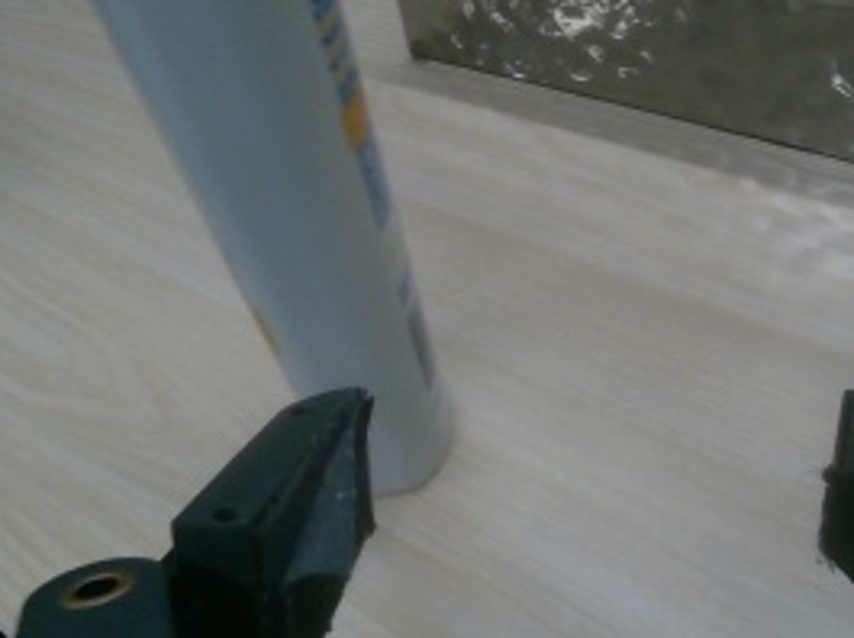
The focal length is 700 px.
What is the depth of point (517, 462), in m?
0.195
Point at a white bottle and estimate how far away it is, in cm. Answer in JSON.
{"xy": [243, 69], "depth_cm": 10.5}
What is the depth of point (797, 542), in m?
0.173
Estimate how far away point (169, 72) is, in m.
0.104
